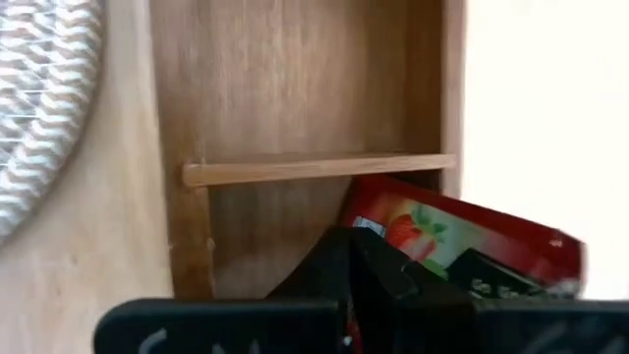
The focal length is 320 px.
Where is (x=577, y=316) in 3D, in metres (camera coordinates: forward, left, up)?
(0.035, -0.029, -0.015)

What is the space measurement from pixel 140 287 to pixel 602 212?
28.6 cm

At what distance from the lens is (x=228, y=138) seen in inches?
4.15

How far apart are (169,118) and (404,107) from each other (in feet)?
0.29

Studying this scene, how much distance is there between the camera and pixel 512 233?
8.0cm

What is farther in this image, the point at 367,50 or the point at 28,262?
the point at 367,50

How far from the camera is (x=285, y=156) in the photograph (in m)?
0.10

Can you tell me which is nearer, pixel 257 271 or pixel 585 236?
pixel 257 271

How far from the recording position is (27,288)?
88 millimetres

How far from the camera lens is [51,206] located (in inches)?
3.49

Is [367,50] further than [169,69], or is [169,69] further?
[367,50]

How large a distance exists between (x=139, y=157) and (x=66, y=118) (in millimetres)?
21

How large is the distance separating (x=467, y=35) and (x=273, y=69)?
101 millimetres

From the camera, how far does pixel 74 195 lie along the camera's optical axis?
91 millimetres

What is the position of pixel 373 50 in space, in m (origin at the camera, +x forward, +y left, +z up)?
(0.124, -0.023, 0.050)

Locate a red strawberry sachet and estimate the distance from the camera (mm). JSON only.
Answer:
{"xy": [454, 241], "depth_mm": 88}

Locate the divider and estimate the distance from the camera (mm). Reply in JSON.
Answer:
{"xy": [314, 169], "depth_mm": 90}

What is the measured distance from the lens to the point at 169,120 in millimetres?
95

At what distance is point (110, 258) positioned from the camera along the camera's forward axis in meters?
0.10
